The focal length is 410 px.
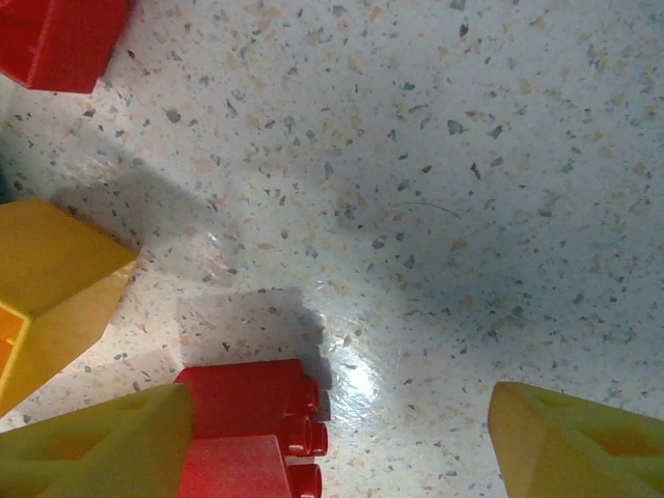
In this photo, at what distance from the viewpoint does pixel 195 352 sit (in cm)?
12.5

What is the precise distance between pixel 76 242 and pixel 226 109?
0.051 meters

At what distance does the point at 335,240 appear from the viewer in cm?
11.0

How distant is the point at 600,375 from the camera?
0.114 meters

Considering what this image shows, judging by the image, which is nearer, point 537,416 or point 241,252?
point 537,416

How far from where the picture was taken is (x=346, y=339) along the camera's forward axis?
0.119m

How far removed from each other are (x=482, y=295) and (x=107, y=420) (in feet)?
0.301

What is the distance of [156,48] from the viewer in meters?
0.099

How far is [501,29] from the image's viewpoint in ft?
0.297

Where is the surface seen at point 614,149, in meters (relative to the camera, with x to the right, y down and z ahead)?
(0.067, -0.025, 0.096)

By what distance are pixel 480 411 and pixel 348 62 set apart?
105mm

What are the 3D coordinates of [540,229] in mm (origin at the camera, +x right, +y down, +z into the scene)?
(53, -6, 103)

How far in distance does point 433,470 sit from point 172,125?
5.10 inches

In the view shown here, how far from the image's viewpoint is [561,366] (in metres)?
0.115

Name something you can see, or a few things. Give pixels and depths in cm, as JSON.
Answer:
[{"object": "yellow brick", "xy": [52, 291], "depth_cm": 8.5}, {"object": "red brick", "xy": [244, 415], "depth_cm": 10.2}]

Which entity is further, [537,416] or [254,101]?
[254,101]

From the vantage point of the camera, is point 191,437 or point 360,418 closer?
point 191,437

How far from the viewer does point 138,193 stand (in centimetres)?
11.1
